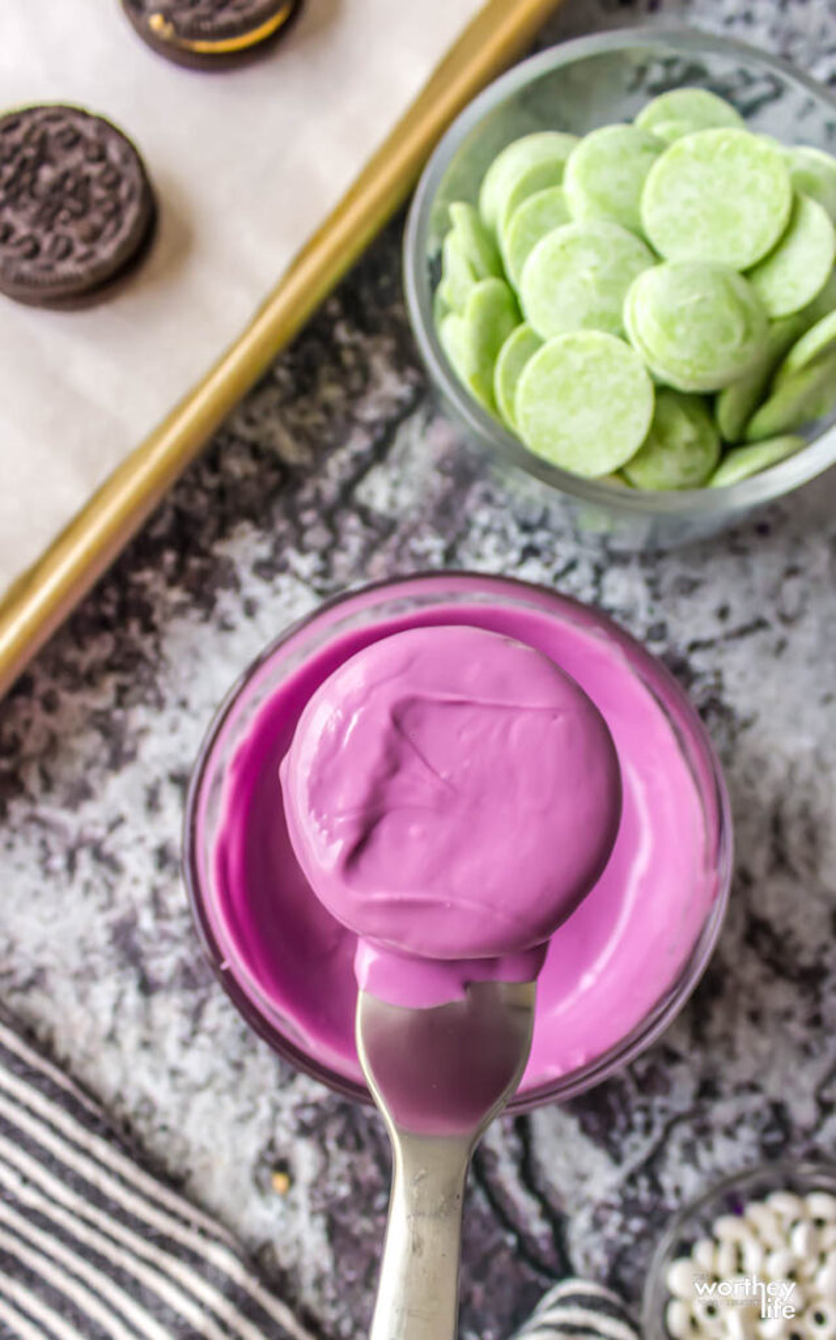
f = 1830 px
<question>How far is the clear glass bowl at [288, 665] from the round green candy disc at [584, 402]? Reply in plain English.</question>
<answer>Straight-line distance, the clear glass bowl at [288, 665] to the round green candy disc at [584, 402]: 77 mm.</answer>
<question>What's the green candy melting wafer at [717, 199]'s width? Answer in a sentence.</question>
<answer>Measured across, the green candy melting wafer at [717, 199] comes to 29 mm.</answer>
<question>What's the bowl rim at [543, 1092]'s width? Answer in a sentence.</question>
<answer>The width of the bowl rim at [543, 1092] is 101 mm.</answer>
